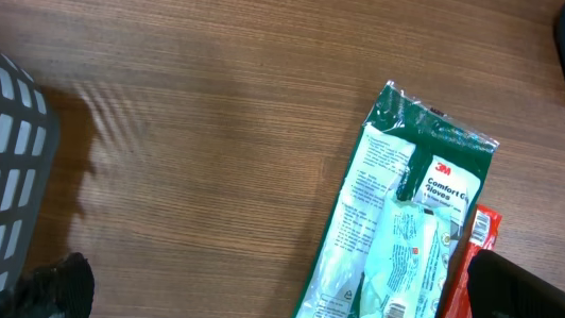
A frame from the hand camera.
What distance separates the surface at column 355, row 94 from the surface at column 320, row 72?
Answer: 4.0 cm.
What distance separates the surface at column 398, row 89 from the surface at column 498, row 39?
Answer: 13.1 cm.
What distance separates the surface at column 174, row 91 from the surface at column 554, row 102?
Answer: 39.8 cm.
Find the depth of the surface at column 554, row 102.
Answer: 36.4 cm.
